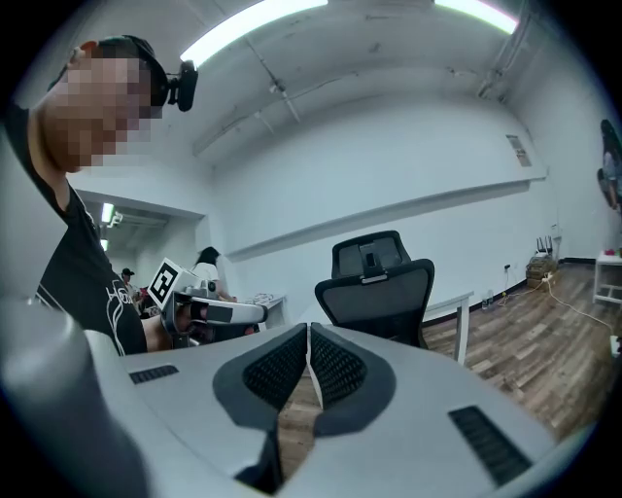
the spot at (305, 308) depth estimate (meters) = 1.72
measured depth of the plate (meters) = not found
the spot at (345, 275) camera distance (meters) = 0.59
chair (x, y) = (374, 293)
